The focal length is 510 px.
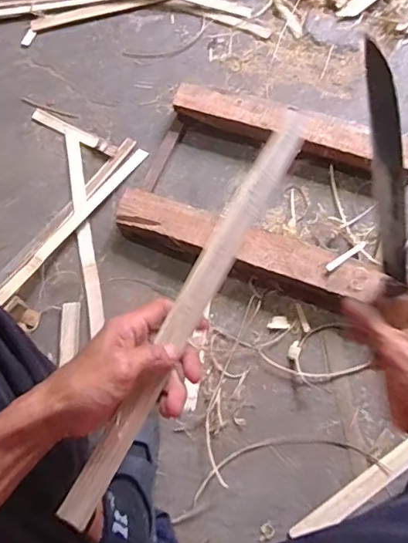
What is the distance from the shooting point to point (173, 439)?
27.14 inches

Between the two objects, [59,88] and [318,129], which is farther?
[59,88]

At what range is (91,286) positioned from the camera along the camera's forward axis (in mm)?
752

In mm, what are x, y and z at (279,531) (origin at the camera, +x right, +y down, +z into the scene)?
(90, 306, 655)

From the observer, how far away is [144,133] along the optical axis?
836 mm

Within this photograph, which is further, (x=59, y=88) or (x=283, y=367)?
(x=59, y=88)

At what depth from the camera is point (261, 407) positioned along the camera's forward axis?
2.293ft

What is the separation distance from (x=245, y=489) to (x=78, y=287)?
0.35m

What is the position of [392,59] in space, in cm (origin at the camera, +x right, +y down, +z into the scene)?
(33.3, -37.6, 85.6)

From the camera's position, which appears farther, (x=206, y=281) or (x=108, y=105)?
(x=108, y=105)

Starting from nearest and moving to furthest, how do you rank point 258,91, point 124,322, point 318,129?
point 124,322 < point 318,129 < point 258,91

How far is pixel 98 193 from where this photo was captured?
80.3 centimetres

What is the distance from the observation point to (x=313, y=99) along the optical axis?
2.747ft

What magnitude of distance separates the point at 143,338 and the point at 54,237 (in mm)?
422

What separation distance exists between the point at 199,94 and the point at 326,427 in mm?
528

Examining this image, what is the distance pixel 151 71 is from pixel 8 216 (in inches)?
14.03

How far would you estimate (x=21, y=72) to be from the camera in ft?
2.90

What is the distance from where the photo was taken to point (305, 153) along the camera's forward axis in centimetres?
81.2

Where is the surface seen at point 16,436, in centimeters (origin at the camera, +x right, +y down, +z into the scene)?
(-12.2, 10.5, 34.8)

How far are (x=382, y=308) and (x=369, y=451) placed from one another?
341 mm

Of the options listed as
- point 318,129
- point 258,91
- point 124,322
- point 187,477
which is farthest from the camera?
point 258,91

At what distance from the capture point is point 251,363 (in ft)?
2.34

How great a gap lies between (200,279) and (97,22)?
28.88 inches
